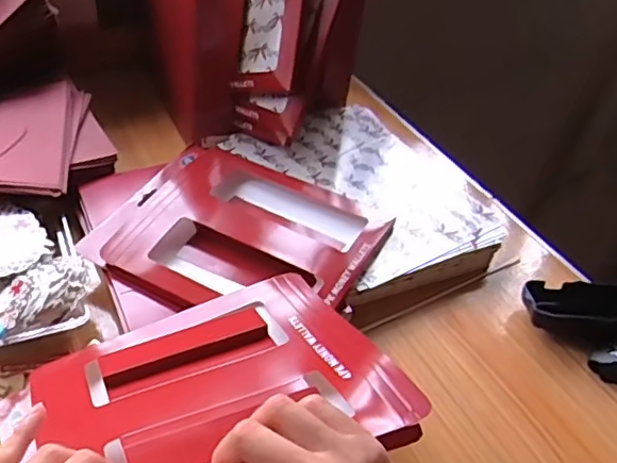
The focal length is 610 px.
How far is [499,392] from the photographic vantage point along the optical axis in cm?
50.4

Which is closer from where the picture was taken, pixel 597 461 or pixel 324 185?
pixel 597 461

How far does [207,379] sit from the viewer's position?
1.356ft

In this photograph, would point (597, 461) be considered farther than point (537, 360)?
No

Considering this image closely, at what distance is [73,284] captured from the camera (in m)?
0.48

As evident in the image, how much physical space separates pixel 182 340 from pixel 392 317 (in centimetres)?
19.5

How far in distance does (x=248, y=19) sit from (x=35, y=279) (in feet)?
1.16

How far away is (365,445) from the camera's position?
300 mm

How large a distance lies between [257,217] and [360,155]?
0.15 meters

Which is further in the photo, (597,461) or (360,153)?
(360,153)

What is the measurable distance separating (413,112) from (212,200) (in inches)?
56.72

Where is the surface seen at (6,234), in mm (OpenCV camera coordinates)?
(-272, 3, 517)

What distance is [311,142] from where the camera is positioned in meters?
0.70

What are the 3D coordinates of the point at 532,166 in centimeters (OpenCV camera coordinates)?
(61.2, -17.5, 180.3)

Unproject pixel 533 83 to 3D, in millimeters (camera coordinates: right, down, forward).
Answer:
(547, -362, 1620)

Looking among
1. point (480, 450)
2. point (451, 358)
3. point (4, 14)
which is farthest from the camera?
point (4, 14)

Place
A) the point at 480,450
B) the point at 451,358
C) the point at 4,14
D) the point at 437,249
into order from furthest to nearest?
the point at 4,14
the point at 437,249
the point at 451,358
the point at 480,450

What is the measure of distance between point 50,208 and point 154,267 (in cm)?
13.0

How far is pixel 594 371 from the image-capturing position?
526 millimetres

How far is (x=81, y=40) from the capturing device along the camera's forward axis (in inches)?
32.15

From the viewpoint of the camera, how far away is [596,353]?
0.54 m

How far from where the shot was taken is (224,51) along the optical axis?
0.64 metres

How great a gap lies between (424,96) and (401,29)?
0.685 feet
